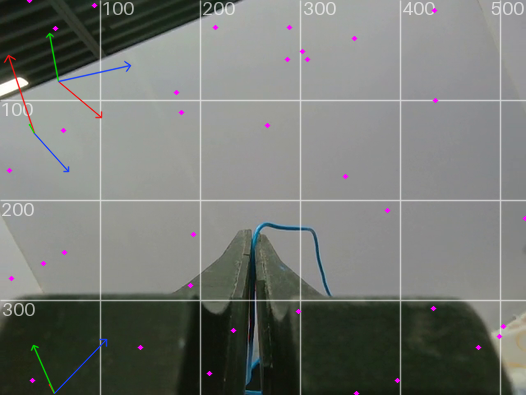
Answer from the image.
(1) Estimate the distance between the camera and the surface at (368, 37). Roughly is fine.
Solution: 76 centimeters
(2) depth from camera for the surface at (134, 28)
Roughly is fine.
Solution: 256 centimeters
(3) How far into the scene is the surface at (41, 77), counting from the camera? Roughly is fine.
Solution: 265 centimeters
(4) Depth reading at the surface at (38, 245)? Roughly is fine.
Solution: 68 centimeters
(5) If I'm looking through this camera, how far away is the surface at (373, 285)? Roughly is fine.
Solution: 77 centimeters
